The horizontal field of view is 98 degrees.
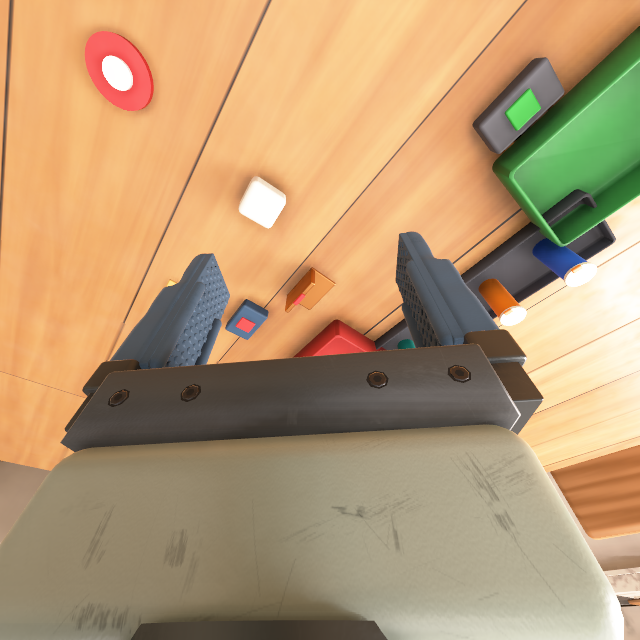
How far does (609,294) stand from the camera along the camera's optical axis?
0.362 m

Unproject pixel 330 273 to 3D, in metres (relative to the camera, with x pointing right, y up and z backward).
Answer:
(0.013, 0.057, -0.339)

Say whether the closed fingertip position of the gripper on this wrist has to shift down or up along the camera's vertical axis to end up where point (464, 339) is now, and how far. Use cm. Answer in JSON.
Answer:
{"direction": "down", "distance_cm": 3.5}

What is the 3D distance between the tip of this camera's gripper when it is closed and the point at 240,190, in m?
0.176

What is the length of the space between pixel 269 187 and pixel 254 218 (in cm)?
3.2

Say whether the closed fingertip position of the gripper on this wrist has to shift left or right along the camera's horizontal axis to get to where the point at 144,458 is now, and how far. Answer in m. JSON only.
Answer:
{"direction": "left", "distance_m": 0.027}

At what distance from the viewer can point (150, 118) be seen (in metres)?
0.238

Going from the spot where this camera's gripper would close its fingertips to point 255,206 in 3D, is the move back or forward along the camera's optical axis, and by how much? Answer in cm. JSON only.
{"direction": "forward", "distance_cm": 11.4}

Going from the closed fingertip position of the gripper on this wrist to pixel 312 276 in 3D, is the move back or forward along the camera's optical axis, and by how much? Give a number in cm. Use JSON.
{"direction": "forward", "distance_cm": 16.6}

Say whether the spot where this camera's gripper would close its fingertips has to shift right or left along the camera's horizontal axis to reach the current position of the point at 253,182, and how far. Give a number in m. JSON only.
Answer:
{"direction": "left", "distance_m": 0.053}

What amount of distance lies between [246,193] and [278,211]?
0.033 meters

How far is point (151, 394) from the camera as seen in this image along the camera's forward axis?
66 millimetres

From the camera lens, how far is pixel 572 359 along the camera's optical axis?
0.446m

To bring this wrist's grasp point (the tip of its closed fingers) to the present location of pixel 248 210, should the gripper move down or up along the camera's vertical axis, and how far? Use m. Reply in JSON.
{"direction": "up", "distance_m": 0.076}

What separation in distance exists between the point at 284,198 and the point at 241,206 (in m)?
0.041

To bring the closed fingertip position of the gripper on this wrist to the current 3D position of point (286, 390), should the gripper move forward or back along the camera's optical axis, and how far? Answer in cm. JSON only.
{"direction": "back", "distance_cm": 8.8}

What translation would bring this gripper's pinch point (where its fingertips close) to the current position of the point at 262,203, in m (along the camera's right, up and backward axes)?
(-0.048, 0.081, -0.112)

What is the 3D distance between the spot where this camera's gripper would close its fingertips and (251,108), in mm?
177

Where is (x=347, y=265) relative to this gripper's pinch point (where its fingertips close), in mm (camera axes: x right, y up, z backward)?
(39, 36, -181)

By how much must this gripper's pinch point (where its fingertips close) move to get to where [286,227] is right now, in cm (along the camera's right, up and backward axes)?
(-3.0, 7.1, -15.0)
